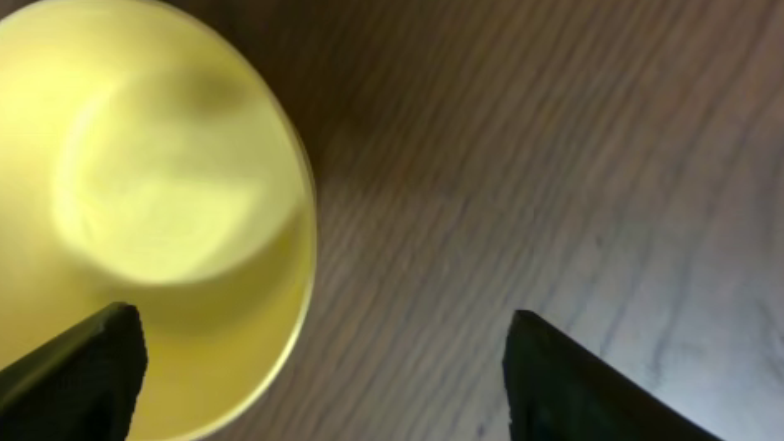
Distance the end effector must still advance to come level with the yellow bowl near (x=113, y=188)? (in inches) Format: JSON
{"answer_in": 3.5}
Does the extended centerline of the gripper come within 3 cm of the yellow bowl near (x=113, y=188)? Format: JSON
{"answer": false}
